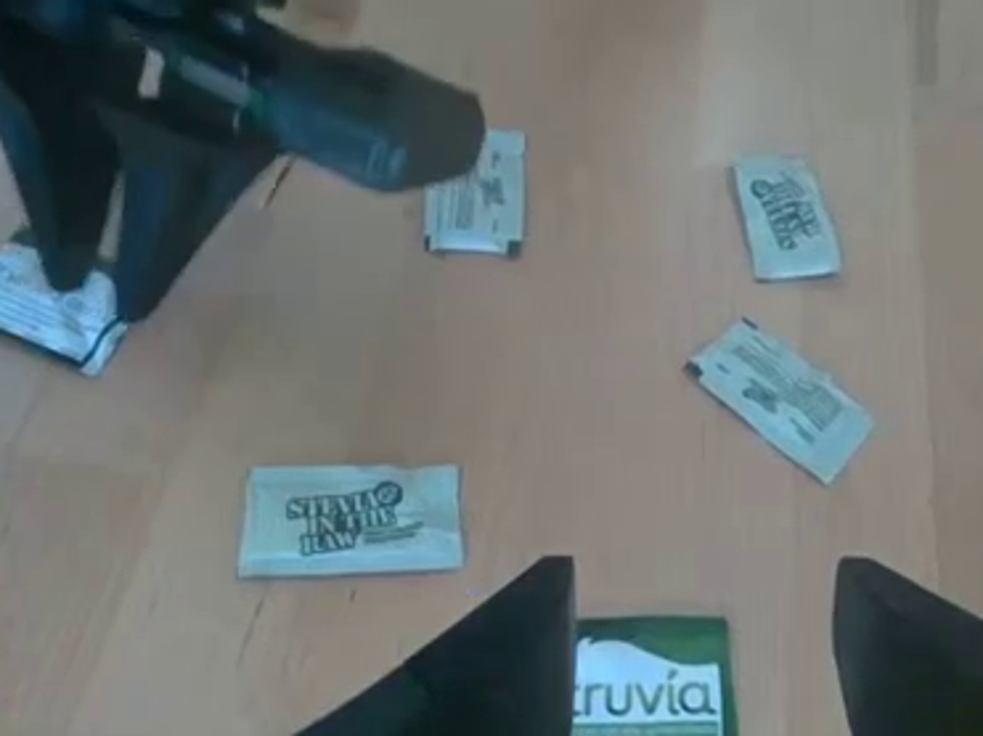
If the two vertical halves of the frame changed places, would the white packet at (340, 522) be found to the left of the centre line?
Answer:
no
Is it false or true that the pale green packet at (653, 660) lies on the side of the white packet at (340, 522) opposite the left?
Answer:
true
